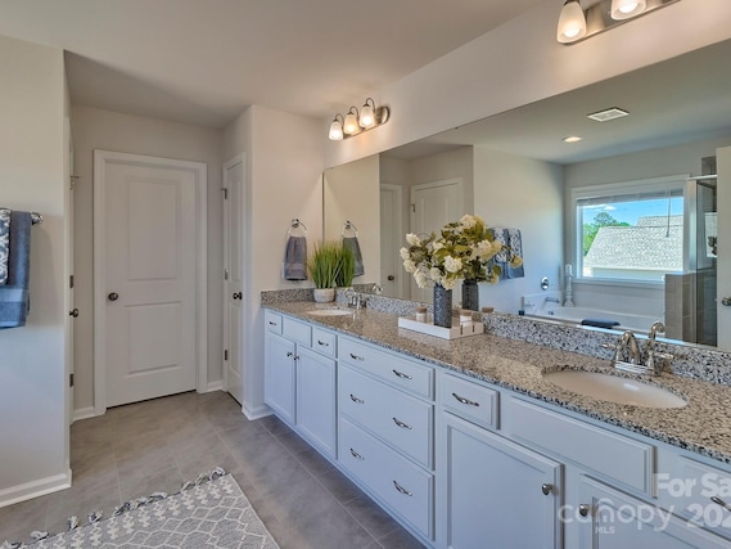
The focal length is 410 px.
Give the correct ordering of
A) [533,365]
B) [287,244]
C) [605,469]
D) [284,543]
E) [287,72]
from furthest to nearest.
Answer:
[287,244] → [287,72] → [284,543] → [533,365] → [605,469]

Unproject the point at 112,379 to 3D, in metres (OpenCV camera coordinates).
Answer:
(-2.02, 0.84, 3.33)

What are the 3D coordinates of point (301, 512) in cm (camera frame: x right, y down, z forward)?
(-31, 116, 201)

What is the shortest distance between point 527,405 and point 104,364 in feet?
10.7

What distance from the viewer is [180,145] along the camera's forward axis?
3537 mm

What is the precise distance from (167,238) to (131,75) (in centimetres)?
135

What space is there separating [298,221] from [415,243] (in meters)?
1.41

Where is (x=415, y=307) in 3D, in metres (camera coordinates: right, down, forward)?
(0.31, 0.20, 2.52)

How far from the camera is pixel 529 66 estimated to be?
183cm

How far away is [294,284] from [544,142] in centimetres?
211

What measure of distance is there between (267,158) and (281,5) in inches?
54.3

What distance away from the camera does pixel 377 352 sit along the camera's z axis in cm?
192

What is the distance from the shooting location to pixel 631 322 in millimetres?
1575

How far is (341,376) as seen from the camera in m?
2.20

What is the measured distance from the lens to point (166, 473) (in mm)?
2374

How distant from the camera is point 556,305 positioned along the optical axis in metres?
1.82

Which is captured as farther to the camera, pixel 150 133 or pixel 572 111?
pixel 150 133

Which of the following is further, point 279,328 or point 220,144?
point 220,144

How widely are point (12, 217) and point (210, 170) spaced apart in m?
1.79

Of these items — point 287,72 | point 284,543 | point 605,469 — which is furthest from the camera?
point 287,72

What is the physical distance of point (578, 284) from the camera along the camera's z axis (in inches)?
70.2

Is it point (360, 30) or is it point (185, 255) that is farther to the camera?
point (185, 255)

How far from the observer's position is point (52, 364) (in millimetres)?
2233
